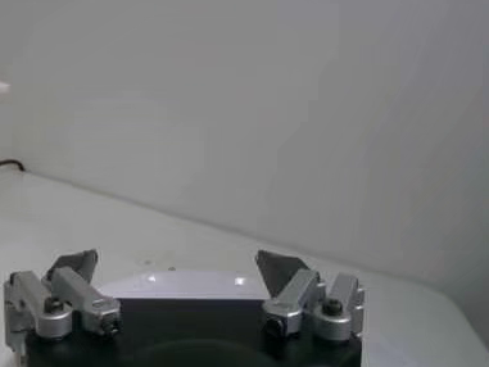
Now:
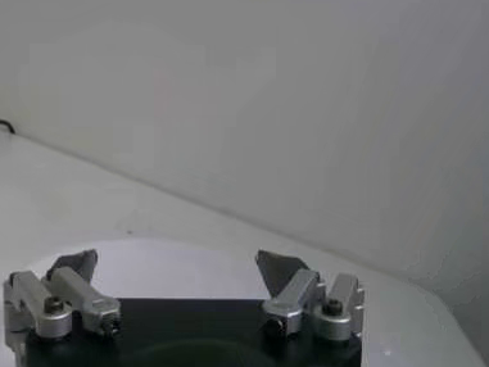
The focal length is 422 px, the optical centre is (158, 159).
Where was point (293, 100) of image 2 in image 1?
[292, 121]
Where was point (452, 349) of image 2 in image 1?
[466, 351]
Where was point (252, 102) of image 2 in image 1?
[253, 125]
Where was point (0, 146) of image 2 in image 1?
[14, 187]
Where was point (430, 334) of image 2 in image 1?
[444, 337]
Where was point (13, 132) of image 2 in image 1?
[24, 170]
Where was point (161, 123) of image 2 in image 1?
[167, 152]
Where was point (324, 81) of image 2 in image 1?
[320, 101]
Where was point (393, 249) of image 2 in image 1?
[401, 255]
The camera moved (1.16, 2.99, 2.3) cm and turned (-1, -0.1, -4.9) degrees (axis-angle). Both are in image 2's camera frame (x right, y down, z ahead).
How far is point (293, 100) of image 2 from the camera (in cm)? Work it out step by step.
Same point in image 1: (292, 121)
Lens distortion: small
Without the rotation = (292, 121) rotated by (1, 0.1, 4.9) degrees = (296, 125)
Disparity in y = 125 − 100 = 25 px
Pixels from centre = 125 − 159 = -34 px
Depth = (focal length × move down − pixels from centre × move ahead) ÷ disparity = (422 × 2.99 − (-34) × 2.3) ÷ 25 = (1261.78 − (-78.2)) ÷ 25 = 1339.98 ÷ 25 = 53.6 cm
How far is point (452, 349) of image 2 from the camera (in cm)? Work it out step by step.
Same point in image 1: (466, 351)
Lens distortion: small
Without the rotation = (466, 351) rotated by (1, 0.1, 4.9) degrees = (447, 368)
Disparity in y = 368 − 349 = 19 px
Pixels from centre = 368 − 159 = 209 px
Depth = (focal length × move down − pixels from centre × move ahead) ÷ disparity = (422 × 2.99 − 209 × 2.3) ÷ 19 = (1261.78 − 480.7) ÷ 19 = 781.08 ÷ 19 = 41.1 cm
